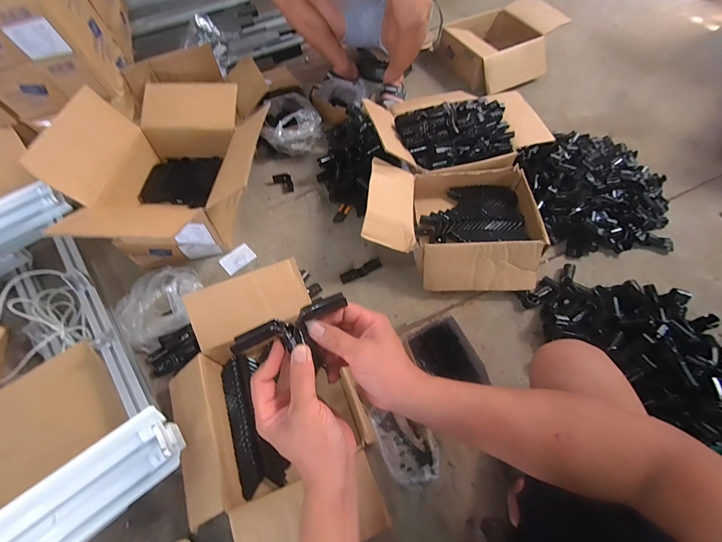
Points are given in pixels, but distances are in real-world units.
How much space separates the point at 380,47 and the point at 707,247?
131.1 cm

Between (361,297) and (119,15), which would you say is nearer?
(361,297)

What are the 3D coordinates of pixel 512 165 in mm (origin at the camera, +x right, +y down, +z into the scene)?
(460, -321, 999)

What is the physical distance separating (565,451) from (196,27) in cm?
184.0

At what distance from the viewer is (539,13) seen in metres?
1.420

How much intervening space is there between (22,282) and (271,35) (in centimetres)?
147.7

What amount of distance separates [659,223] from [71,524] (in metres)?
1.582

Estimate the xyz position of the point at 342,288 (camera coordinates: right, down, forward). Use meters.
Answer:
(-0.051, 0.049, 0.930)

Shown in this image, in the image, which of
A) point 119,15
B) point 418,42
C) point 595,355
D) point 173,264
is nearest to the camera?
point 595,355

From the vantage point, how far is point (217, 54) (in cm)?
141.6

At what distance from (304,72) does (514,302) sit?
56.38 inches

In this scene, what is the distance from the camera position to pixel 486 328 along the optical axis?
0.860m

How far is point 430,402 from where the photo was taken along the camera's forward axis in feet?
1.084

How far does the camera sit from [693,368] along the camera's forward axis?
27.87 inches

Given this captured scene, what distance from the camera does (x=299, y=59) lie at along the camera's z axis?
157.3 cm

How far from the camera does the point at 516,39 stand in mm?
1532

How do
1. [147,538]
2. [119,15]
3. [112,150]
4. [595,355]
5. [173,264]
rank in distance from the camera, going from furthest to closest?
[119,15] → [173,264] → [112,150] → [147,538] → [595,355]

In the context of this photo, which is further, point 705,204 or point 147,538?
point 705,204

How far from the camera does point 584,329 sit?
81.5 centimetres

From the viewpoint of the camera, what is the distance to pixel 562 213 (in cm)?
98.1

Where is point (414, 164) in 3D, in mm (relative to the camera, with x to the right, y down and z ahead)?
(157, -312, 966)

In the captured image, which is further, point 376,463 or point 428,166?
point 428,166

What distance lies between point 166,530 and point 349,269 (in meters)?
0.710
